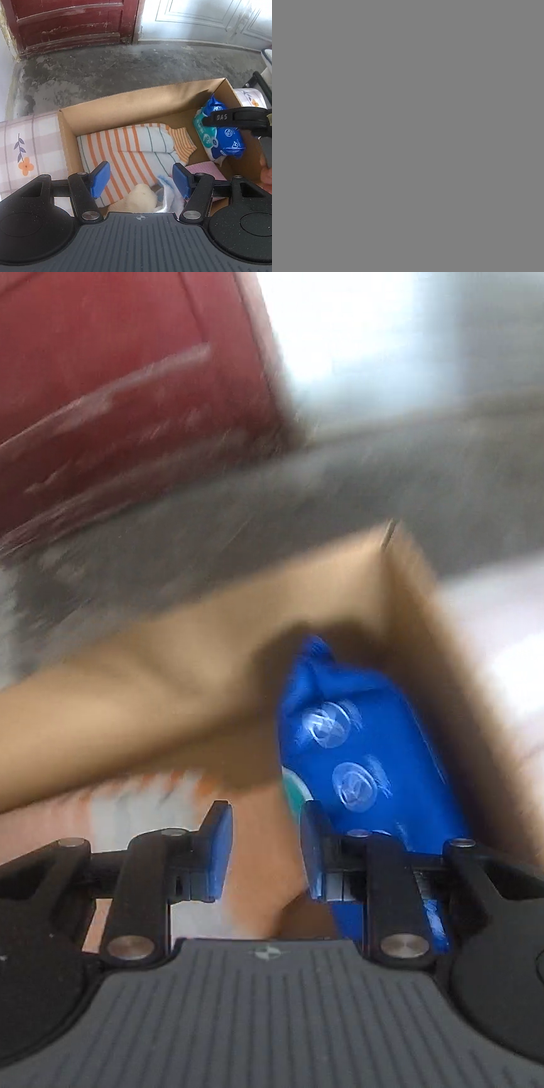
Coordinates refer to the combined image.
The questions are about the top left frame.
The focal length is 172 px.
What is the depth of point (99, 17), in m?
0.837
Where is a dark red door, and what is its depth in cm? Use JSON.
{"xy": [68, 9], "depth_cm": 72.0}
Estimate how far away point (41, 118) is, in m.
0.315
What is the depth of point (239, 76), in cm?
114.8
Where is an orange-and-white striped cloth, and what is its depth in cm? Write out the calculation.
Location: (127, 155)
Edges: (128, 126), (150, 186)
Apparent size = √((150 - 128)² + (186 - 126)²) = 64 px
True size ≈ 11.7 cm
Distance from the camera = focal length · true size / apparent size = 172 · 11.7 / 64 = 31.4 cm
